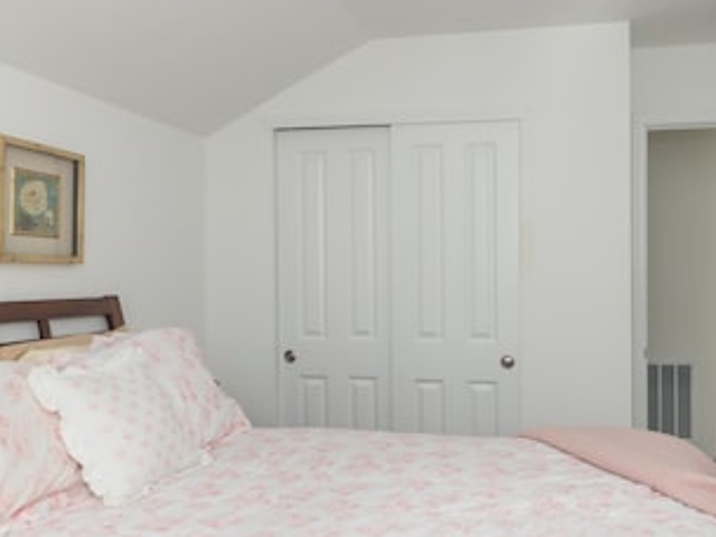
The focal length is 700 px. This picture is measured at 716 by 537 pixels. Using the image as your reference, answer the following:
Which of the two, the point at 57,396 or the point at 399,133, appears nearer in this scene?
the point at 57,396

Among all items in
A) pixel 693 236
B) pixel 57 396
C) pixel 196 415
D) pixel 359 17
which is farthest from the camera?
pixel 693 236

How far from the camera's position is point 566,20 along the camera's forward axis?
3121mm

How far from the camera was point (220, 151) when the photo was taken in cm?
370

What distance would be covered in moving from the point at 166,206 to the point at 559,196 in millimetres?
1833

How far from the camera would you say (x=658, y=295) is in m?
4.56

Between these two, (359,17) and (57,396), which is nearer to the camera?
(57,396)

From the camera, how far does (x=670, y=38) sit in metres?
3.32

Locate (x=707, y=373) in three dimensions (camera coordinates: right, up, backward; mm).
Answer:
(2331, -697, -4441)

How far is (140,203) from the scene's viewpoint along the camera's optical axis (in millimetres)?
3167

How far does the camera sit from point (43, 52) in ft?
8.06

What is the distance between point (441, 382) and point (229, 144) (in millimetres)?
1620

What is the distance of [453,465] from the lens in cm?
198

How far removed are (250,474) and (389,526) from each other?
1.88 ft

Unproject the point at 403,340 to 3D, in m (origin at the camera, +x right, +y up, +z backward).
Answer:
(0.24, -0.35, -3.42)

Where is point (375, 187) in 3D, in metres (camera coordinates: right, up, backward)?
(0.10, 0.41, -3.53)

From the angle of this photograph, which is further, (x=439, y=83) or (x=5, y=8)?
(x=439, y=83)

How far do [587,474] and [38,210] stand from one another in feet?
6.57

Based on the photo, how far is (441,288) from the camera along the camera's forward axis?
3.39 metres

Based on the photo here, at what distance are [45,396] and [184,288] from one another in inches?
68.7

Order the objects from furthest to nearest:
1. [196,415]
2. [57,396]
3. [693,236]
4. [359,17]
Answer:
[693,236] → [359,17] → [196,415] → [57,396]

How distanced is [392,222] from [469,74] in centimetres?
80

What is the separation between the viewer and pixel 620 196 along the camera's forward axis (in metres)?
3.11
